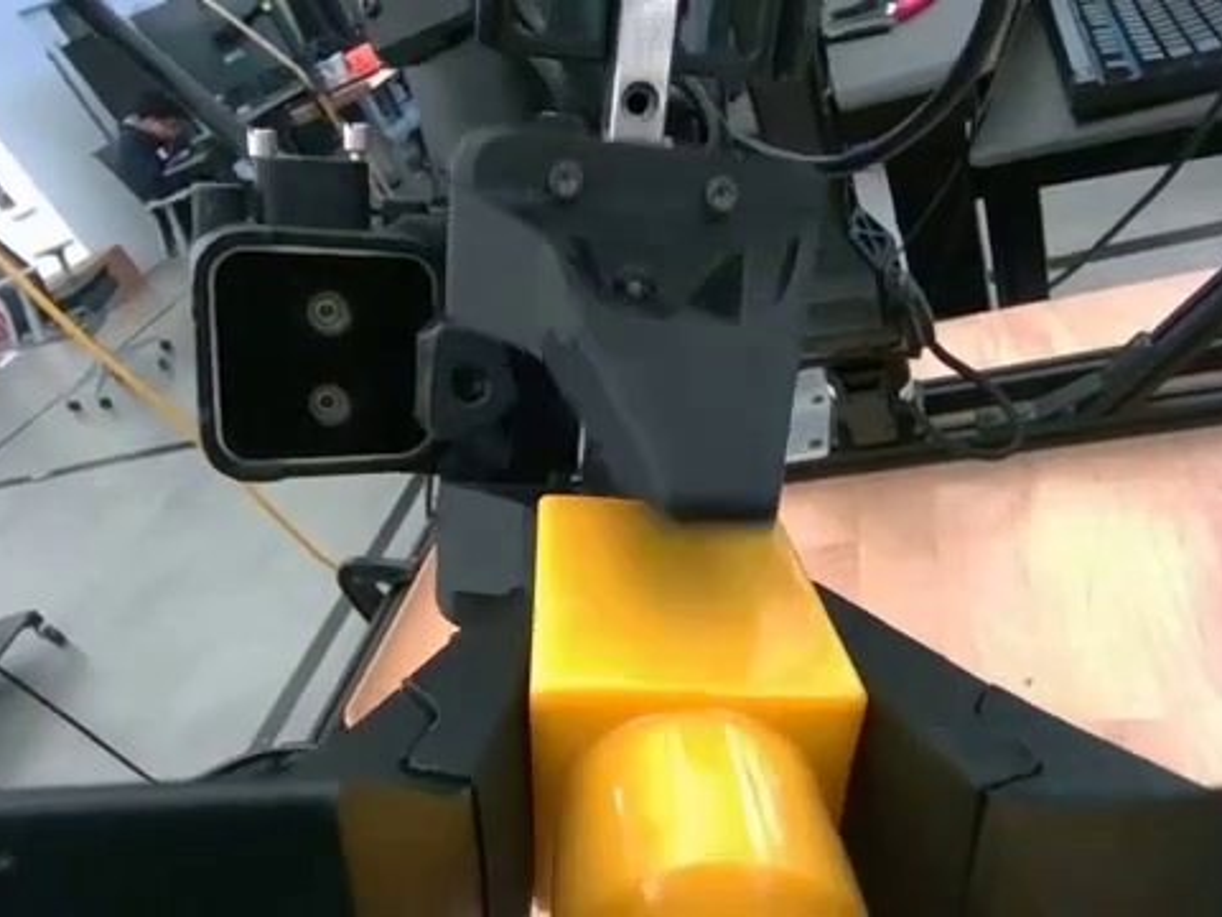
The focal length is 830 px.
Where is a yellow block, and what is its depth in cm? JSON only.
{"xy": [681, 625], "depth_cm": 8.0}
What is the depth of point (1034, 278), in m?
0.823
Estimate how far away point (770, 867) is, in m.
0.061
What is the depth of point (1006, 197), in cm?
78.1
